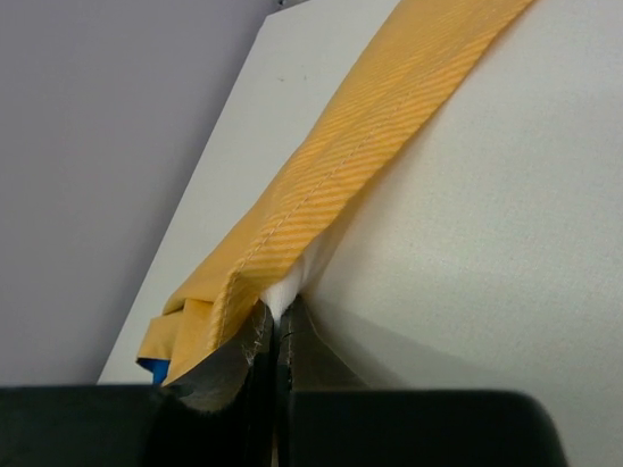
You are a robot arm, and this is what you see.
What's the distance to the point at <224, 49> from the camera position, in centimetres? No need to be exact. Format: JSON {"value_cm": 71}
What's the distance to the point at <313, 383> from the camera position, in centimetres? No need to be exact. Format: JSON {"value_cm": 8}
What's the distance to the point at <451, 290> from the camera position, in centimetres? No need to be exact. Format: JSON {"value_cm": 14}
